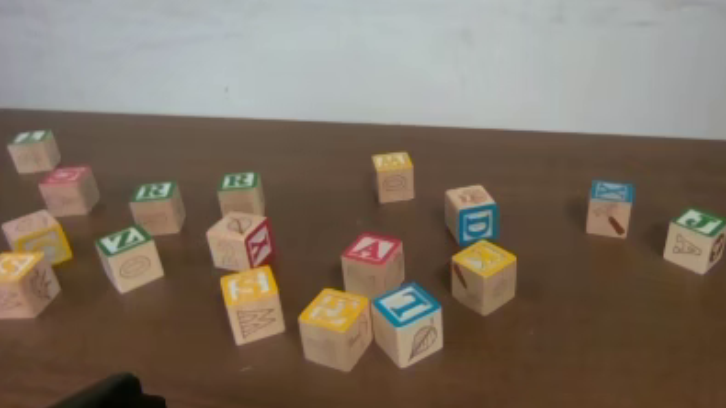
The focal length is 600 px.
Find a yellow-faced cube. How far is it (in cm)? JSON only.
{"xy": [247, 287], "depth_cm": 35.9}
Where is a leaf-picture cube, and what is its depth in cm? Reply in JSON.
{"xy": [17, 287], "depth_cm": 37.1}
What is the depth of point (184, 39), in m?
0.646
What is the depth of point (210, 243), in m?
0.418
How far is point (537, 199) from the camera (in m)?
0.508
